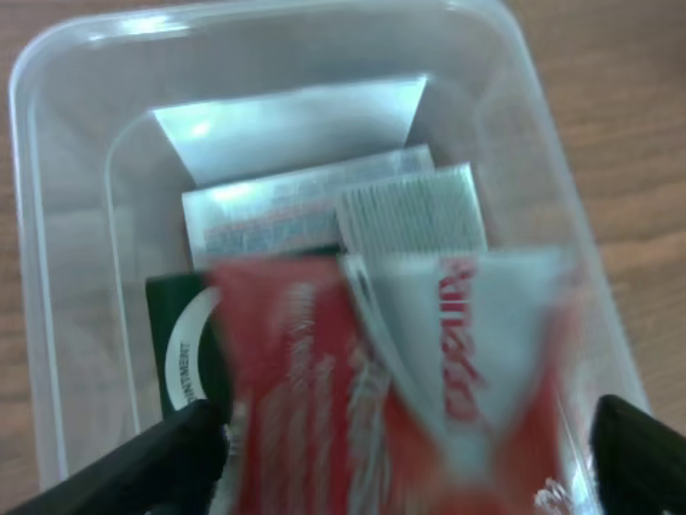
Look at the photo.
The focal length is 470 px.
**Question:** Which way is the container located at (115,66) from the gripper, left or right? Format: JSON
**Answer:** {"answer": "left"}

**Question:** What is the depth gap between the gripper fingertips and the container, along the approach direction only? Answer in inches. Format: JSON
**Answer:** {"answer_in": 2.3}

